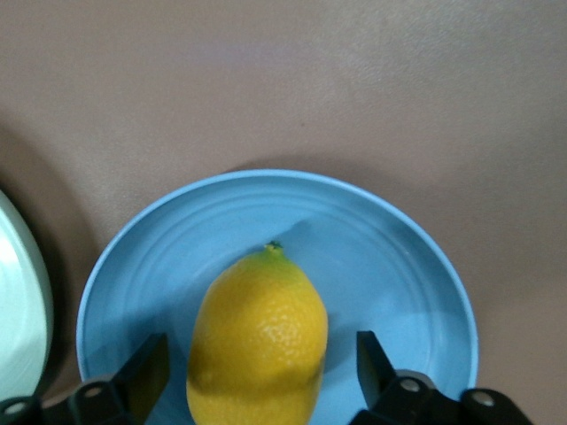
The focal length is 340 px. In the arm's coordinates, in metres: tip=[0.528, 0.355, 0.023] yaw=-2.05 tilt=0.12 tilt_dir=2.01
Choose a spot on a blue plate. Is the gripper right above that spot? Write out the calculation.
Blue plate: at (383, 278)
Spot straight below the gripper: (263, 338)
Error right in the image ≈ 0.057 m
Error up in the image ≈ 0.027 m
Image right, in the arm's axes = (cos(yaw), sin(yaw)) = (cos(-2.05), sin(-2.05)) = (-0.461, -0.887)
Image up, in the arm's axes = (-sin(yaw), cos(yaw)) = (0.887, -0.461)
Move = error right · image right + error up · image up = 0.057 · (-0.461, -0.887) + 0.027 · (0.887, -0.461) = (-0.002, -0.063) m
Goal = tip + move = (0.528, 0.355) + (-0.002, -0.063) = (0.526, 0.292) m
Length of the move = √((-0.002)² + (-0.063)²) = 0.063 m
Lined up (within 0.02 m)? 0.063 ≥ 0.02, so no
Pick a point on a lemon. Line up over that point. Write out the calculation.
Lemon: at (259, 344)
Spot straight below the gripper: (263, 338)
Error right in the image ≈ 0.003 m
Error up in the image ≈ 0.020 m
Image right, in the arm's axes = (cos(yaw), sin(yaw)) = (cos(-2.05), sin(-2.05)) = (-0.461, -0.887)
Image up, in the arm's axes = (-sin(yaw), cos(yaw)) = (0.887, -0.461)
Move = error right · image right + error up · image up = 0.003 · (-0.461, -0.887) + 0.020 · (0.887, -0.461) = (0.016, -0.012) m
Goal = tip + move = (0.528, 0.355) + (0.016, -0.012) = (0.544, 0.343) m
Length of the move = √(0.016² + (-0.012)²) = 0.02000 m
Lined up before the move (within 0.02 m)? 0.02000 ≥ 0.02, so no
